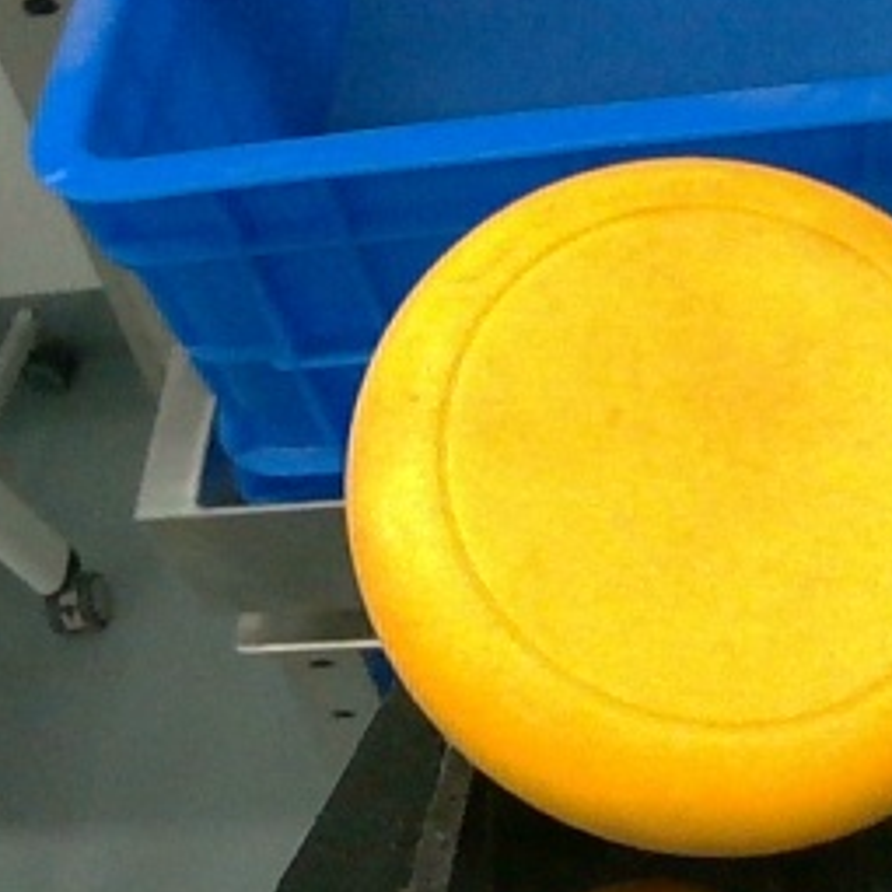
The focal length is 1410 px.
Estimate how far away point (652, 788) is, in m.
0.066
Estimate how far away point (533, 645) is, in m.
0.067
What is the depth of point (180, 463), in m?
0.476
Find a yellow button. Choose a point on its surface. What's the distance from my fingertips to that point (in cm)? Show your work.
Where the fingertips would meet: pixel (644, 665), depth ≈ 10.1 cm
Yellow button: pixel (708, 477), depth ≈ 7.1 cm
Ahead = object depth - fingertip depth = 7.1 - 10.1 = -3.0 cm
Right of the fingertips ≈ 0.1 cm
Down from the fingertips ≈ -1.6 cm
Straight-line distance = √(ahead² + right² + down²) = √((-3.0)² + 0.1² + (-1.6)²) = 3.4 cm
